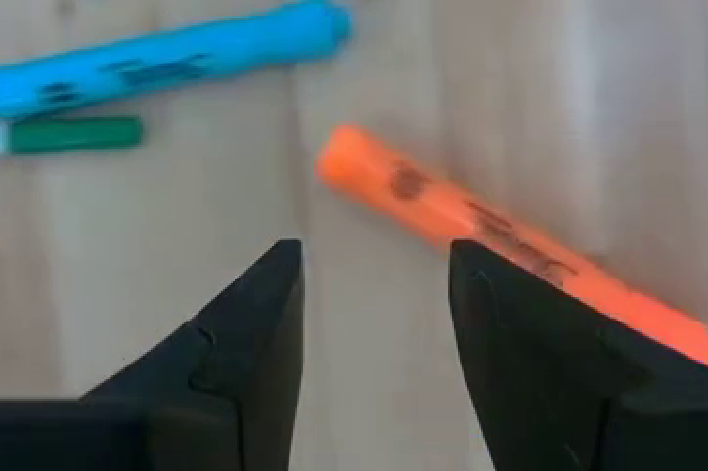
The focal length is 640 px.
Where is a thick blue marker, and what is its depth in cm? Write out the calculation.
Position in the image: (220, 49)
Opposite edges: (161, 34), (171, 86)
Size in the image = sqrt((171 - 161)**2 + (86 - 34)**2) = 53 px
Real size ~ 1.6 cm
Depth = focal length * real size / size in the image = 640 * 1.6 / 53 = 19.3 cm
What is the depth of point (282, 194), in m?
0.202
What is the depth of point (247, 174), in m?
0.204
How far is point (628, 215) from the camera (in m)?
0.183
